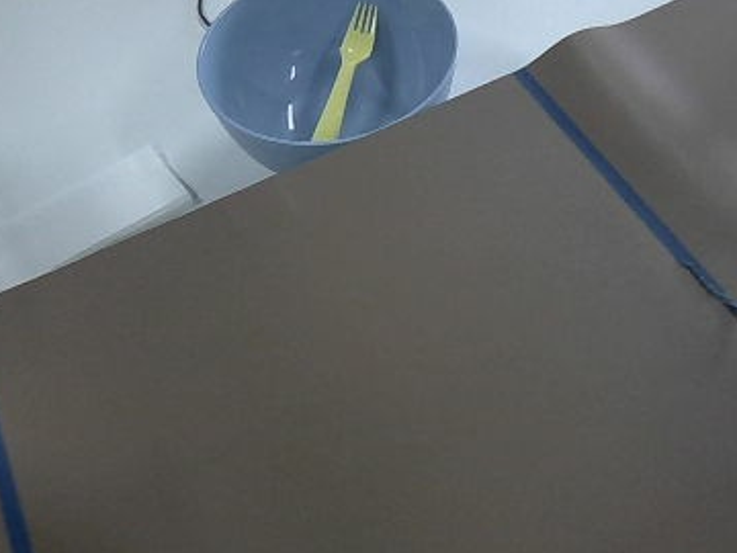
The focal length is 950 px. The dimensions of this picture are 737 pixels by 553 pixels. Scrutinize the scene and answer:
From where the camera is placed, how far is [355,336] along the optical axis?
0.56 meters

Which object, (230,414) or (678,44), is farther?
(678,44)

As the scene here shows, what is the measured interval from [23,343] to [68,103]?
331mm

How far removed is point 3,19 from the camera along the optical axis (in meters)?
0.92

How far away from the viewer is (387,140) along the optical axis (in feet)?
2.10

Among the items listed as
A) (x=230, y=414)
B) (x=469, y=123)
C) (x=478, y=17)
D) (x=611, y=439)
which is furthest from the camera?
(x=478, y=17)

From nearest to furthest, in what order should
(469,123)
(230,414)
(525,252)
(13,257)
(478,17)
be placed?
(230,414), (525,252), (469,123), (13,257), (478,17)

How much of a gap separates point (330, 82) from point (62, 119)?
0.24 m

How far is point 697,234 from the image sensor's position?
1.872 feet

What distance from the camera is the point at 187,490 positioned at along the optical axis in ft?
1.69

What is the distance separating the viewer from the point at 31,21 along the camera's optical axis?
3.012 feet

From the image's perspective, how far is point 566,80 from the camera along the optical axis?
2.128ft

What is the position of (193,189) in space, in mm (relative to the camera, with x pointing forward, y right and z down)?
(777, -140, -70)

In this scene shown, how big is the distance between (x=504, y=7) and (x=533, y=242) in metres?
0.36

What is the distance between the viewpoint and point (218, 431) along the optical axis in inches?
21.00

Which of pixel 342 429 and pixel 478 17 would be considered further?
pixel 478 17

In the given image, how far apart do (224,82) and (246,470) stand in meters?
0.32

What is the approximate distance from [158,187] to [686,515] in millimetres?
490

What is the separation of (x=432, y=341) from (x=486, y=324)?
0.03m

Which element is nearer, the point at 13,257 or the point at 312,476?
the point at 312,476

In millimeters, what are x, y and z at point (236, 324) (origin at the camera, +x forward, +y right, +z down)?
(571, -77, 28)

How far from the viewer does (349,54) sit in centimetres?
77.2

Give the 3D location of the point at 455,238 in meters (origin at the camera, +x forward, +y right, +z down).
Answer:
(0.589, 0.054, -0.024)
